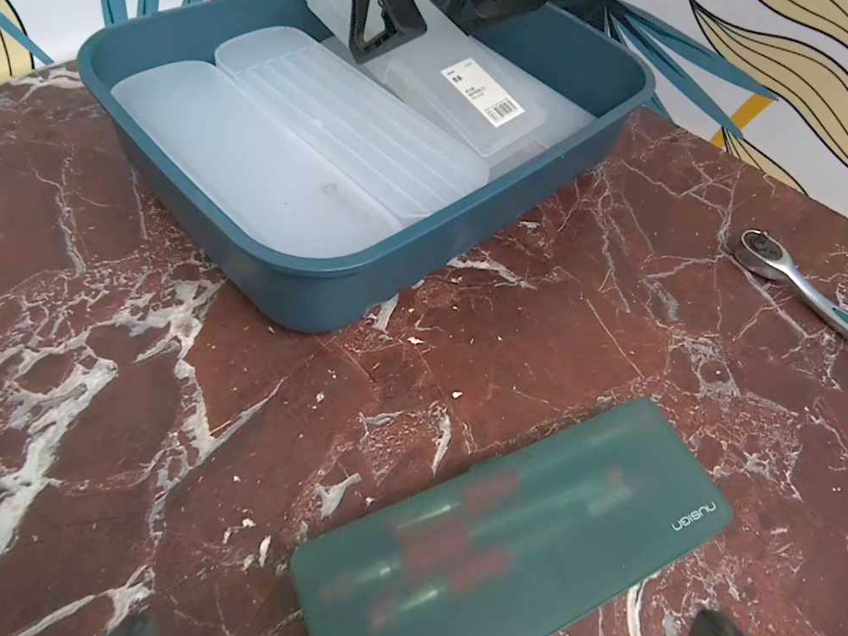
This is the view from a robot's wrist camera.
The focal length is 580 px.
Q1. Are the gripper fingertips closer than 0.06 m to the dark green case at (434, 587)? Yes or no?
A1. no

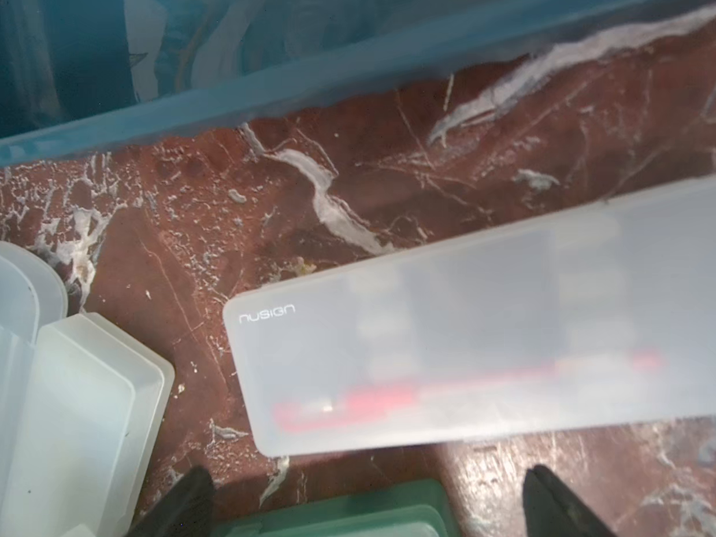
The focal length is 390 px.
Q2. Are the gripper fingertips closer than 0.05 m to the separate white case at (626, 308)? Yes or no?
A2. no

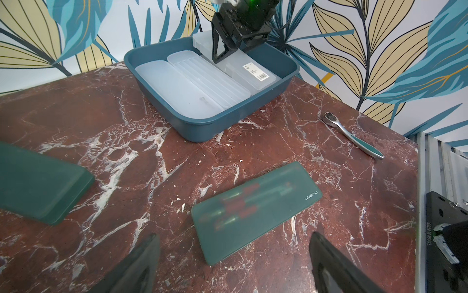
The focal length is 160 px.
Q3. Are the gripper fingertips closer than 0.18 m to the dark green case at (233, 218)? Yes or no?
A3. yes

